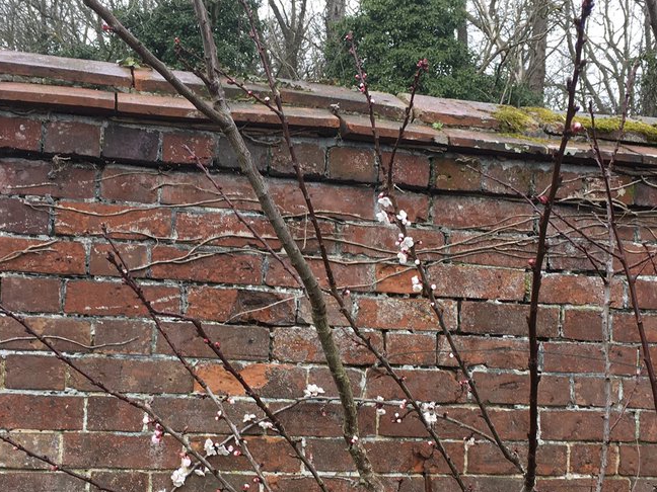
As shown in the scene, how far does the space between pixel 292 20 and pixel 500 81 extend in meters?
4.07

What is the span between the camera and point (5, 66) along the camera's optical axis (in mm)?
2196

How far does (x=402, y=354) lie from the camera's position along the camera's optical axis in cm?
224

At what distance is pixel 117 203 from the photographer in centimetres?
217

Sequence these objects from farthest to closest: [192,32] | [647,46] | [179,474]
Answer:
1. [647,46]
2. [192,32]
3. [179,474]

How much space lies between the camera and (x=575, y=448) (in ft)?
7.50

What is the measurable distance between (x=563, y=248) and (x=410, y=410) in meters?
0.65

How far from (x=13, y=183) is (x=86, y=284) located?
1.02 feet

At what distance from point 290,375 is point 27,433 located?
2.21 ft

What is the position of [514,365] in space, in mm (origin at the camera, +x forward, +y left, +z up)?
(2291, -520, -337)

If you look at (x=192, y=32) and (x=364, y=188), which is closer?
(x=364, y=188)

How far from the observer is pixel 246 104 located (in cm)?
228

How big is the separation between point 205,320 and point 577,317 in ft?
3.45

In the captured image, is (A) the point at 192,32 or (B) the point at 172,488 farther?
(A) the point at 192,32

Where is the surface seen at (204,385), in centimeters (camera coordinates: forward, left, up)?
(203, 31, -35)

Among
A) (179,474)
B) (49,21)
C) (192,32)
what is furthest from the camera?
(49,21)

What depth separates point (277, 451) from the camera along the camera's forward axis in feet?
7.03

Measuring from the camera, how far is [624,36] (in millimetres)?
10609

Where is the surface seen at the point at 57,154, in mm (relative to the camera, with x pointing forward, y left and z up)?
(2152, 689, 230)

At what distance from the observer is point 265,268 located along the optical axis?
2213mm

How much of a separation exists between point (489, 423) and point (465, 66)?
6.42m

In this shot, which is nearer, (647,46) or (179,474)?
(179,474)

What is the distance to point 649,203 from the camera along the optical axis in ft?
7.99
